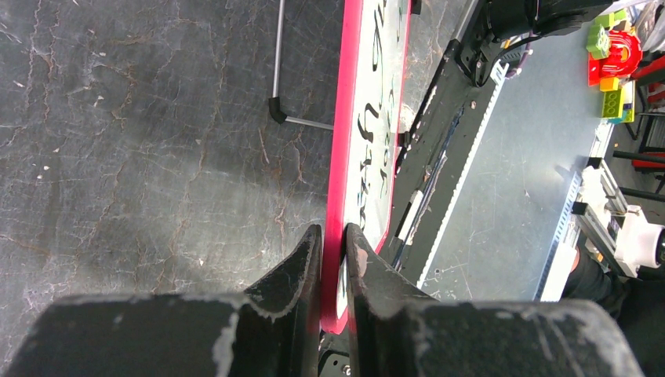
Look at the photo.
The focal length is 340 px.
Along the camera's viewing axis, the spot at pixel (110,271) is 26cm out.
In camera coordinates, the spot at pixel (21,112) has a depth of 23cm.
From the lens, the spot at pixel (274,39) is about 32cm away.
Measured point to point, the spot at pixel (274,39) and the spot at pixel (21,112) are 20cm apart.
The depth of the spot at pixel (96,225) is 25cm.
From where the picture was taken, the spot at pixel (287,20) is about 32cm away.
The spot at pixel (382,157) is at a depth of 23cm.
